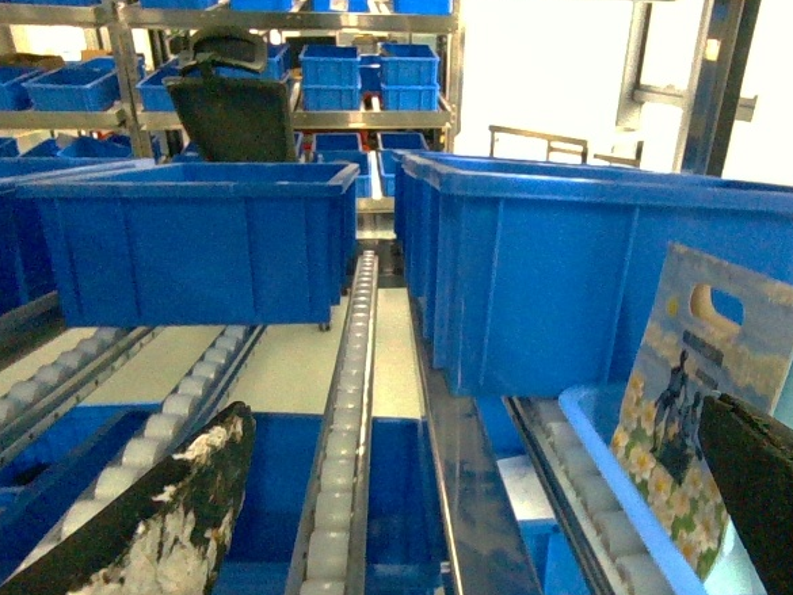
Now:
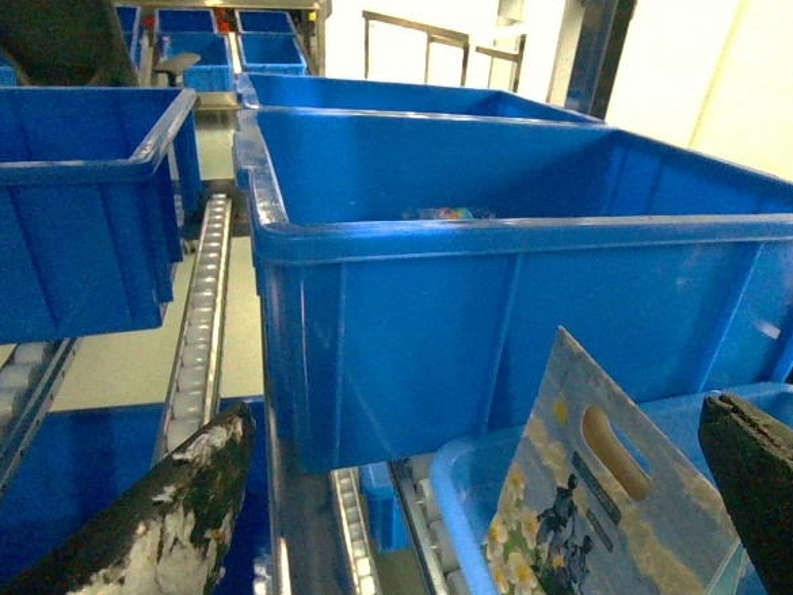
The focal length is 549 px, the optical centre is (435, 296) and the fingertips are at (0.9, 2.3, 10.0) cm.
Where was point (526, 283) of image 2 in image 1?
[642, 235]
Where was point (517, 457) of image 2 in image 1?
[636, 364]
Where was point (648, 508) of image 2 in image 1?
[743, 334]
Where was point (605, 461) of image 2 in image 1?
[709, 322]
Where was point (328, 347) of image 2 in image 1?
[484, 267]
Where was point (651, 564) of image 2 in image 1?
[747, 374]
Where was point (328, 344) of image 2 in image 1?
[484, 264]
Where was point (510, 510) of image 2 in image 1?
[631, 412]
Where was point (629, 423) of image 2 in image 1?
[725, 279]
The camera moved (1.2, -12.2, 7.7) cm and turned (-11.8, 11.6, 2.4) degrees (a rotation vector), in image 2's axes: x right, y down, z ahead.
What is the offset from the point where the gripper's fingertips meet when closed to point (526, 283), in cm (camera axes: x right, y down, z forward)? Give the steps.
Match in image 1: (642, 235)
Lens distortion: small
Corrected for the turn = (642, 235) rotated by (11.8, -11.6, -2.4) degrees = (524, 116)
Disparity in y = 116 - 283 = -167 px
Pixels from centre = 116 - 296 = -180 px
Depth = (focal length * move down - pixels from centre * move ahead) / disparity = (549 * (-12.2) - (-180) * 7.7) / (-167) = (-6697.8 - (-1386)) / (-167) = -5311.8 / (-167) = 31.8 cm
Right of the camera = (x - centre x) * depth / focal length = (526 - 435) * 31.8 / 549 = 5.3 cm
Down from the camera = (y - centre y) * depth / focal length = (283 - 296) * 31.8 / 549 = -0.8 cm
Offset = (right, down, depth) - fingertips = (5.3, -0.8, 31.8) - (0.9, 2.3, 10.0) = (4.4, -3.1, 21.8) cm
Between the fingers? no
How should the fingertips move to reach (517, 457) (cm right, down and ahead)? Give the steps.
Match in image 1: (636, 364)
Lens distortion: small
Corrected for the turn = (636, 364) rotated by (11.8, -11.6, -2.4) degrees = (517, 244)
Disparity in y = 244 - 457 = -213 px
Pixels from centre = 244 - 296 = -52 px
Depth = (focal length * move down - pixels from centre * move ahead) / disparity = (549 * (-12.2) - (-52) * 7.7) / (-213) = (-6697.8 - (-400.4)) / (-213) = -6297.4 / (-213) = 29.6 cm
Right of the camera = (x - centre x) * depth / focal length = (517 - 435) * 29.6 / 549 = 4.4 cm
Down from the camera = (y - centre y) * depth / focal length = (457 - 296) * 29.6 / 549 = 8.7 cm
Offset = (right, down, depth) - fingertips = (4.4, 8.7, 29.6) - (0.9, 2.3, 10.0) = (3.5, 6.4, 19.6) cm
Between the fingers? no
